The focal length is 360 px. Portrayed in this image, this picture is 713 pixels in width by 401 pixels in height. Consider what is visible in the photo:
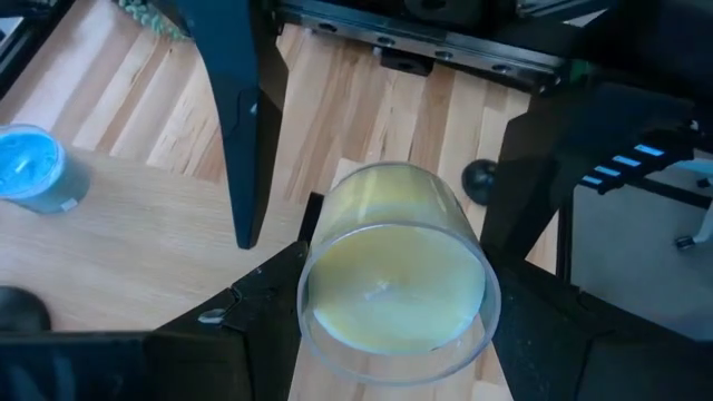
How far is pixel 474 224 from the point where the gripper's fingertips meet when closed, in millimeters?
397

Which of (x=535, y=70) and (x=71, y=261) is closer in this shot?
(x=535, y=70)

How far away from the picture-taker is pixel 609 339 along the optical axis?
0.056 m

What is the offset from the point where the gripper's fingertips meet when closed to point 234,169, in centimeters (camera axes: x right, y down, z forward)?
(-5.0, -3.0, 0.5)

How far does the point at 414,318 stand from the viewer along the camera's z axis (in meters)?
0.095

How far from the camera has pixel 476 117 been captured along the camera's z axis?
0.537 meters

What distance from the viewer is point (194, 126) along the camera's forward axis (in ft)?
1.509

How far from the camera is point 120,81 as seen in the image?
463mm

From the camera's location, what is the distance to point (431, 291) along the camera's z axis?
9.1 centimetres

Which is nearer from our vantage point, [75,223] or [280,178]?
[75,223]

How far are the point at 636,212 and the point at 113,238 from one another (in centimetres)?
188.8

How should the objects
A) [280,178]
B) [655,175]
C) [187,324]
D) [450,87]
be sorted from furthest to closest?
[655,175]
[450,87]
[280,178]
[187,324]

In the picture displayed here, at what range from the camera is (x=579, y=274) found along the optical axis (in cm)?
140.2

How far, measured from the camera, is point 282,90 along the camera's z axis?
14.0 centimetres

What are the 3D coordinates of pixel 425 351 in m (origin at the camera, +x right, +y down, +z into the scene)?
(0.018, 0.040, 0.098)

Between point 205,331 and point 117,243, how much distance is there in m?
0.255

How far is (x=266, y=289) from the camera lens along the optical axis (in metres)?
0.076

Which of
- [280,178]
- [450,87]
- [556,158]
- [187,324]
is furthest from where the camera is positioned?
[450,87]

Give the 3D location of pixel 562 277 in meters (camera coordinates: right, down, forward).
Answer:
(0.268, 0.098, 0.473)

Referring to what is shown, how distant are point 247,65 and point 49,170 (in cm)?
21.9

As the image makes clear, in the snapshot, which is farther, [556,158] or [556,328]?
[556,158]

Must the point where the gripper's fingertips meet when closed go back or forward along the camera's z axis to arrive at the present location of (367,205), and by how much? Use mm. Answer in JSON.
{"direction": "back", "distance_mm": 18}

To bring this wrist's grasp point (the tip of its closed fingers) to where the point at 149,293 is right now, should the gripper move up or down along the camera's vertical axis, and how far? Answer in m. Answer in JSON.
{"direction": "down", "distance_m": 0.045}

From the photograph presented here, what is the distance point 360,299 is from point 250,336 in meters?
0.036

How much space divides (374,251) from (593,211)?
5.692 feet

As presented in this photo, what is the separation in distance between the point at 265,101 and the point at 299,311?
69 mm

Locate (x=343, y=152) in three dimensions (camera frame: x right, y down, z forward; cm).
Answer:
(-2.0, -6.9, 48.3)
